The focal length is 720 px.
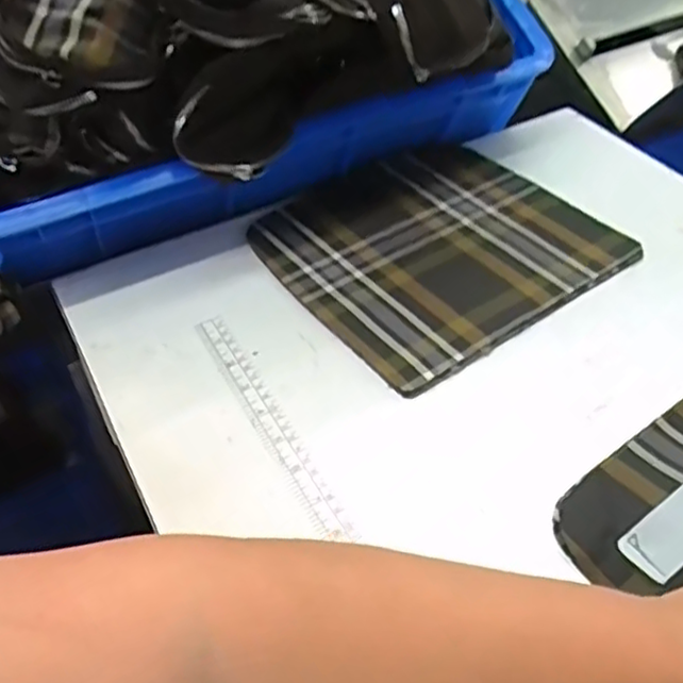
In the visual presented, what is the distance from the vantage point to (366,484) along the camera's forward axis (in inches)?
17.04

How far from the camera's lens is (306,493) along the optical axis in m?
0.431

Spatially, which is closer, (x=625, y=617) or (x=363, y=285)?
(x=625, y=617)

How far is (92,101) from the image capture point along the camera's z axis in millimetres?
510

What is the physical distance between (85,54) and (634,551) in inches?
18.66

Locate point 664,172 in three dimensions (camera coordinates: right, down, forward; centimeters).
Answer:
(29.0, -15.1, 64.5)

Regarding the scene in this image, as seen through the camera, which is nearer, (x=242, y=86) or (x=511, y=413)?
(x=511, y=413)

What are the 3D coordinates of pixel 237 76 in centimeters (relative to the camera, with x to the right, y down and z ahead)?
(-7.6, -19.5, 52.8)

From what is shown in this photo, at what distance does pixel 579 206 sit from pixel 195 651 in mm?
513

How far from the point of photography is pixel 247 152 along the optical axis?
1.927 feet

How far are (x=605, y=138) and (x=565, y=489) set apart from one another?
40.7 centimetres

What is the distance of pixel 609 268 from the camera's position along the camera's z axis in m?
0.562

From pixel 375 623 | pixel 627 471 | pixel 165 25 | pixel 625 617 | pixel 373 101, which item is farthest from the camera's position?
pixel 373 101

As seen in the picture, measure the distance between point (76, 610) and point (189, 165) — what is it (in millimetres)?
385

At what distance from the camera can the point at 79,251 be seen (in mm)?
574

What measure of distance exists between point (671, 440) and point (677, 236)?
0.211 meters

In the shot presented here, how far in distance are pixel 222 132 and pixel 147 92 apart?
2.48 inches

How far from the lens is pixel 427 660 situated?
0.884 feet

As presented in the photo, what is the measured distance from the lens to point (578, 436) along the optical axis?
0.453 m

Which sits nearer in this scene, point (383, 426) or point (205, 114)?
point (383, 426)

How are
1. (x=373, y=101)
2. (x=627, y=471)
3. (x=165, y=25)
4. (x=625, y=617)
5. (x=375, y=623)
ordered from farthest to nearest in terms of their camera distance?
(x=373, y=101) > (x=165, y=25) > (x=627, y=471) > (x=625, y=617) > (x=375, y=623)

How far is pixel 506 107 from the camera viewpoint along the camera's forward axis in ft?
2.396

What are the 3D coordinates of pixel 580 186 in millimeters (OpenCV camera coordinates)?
(213, -138, 641)
